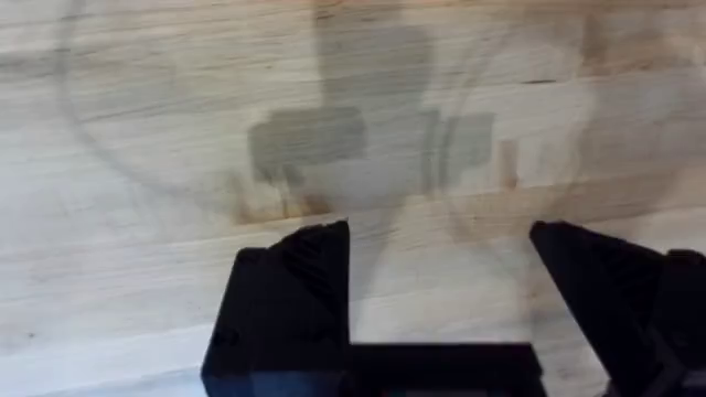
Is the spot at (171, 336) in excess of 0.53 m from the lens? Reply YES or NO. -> NO
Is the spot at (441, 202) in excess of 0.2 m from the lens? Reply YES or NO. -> YES
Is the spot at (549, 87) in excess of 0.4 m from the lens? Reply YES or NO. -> NO
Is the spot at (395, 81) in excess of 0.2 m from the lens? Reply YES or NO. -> YES
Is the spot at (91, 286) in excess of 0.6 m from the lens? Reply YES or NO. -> NO
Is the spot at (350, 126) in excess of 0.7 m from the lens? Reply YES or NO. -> NO
